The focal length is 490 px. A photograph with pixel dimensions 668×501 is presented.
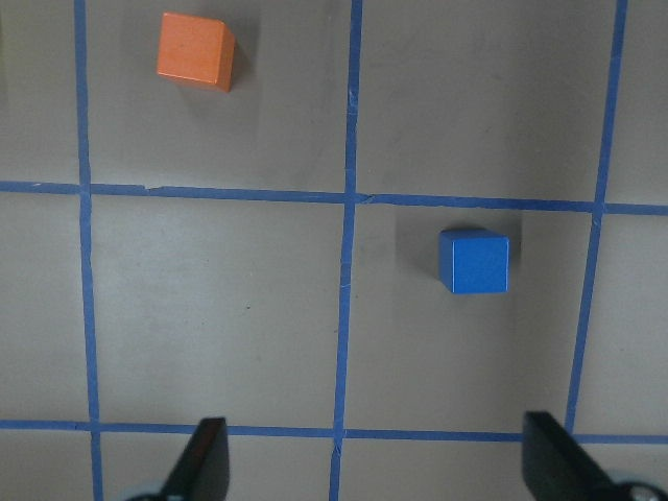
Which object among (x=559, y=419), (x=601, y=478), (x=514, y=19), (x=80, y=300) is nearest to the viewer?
(x=601, y=478)

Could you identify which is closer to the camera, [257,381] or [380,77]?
[380,77]

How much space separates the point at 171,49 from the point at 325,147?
0.15 m

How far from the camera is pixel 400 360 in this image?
479 mm

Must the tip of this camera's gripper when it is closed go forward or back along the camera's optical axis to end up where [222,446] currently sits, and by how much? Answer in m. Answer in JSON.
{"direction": "back", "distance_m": 0.021}

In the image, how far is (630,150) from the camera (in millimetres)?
449

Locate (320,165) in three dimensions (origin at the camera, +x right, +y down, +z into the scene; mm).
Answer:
(-14, -78, 446)

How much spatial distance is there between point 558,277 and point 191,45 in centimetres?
38.7

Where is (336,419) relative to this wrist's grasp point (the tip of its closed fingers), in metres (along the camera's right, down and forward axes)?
(-0.011, 0.112, 0.328)

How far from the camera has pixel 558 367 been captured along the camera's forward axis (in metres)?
0.48

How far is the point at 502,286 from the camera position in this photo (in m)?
0.42

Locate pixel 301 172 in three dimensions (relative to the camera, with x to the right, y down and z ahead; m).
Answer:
(-0.032, -0.072, 0.447)

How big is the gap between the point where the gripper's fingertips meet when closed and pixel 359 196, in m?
0.31

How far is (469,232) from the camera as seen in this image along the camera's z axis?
0.45 m

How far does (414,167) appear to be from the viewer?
44.8cm

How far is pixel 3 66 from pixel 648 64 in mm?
577

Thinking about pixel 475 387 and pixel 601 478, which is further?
pixel 475 387

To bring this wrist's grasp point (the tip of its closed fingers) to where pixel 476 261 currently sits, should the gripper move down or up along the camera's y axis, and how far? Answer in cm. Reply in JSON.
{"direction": "up", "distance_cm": 4.8}

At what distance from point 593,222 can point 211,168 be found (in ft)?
1.19

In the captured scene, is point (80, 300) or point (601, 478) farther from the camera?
point (80, 300)

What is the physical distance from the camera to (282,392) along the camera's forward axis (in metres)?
0.48

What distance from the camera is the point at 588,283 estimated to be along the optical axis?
470 millimetres

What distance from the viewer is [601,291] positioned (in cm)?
47.1

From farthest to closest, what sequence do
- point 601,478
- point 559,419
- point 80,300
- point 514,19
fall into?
point 559,419 → point 80,300 → point 514,19 → point 601,478

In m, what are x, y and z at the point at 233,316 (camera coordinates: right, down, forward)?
(-0.099, 0.064, 0.468)

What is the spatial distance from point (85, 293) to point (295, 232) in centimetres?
20.9

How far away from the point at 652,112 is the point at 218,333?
0.46 m
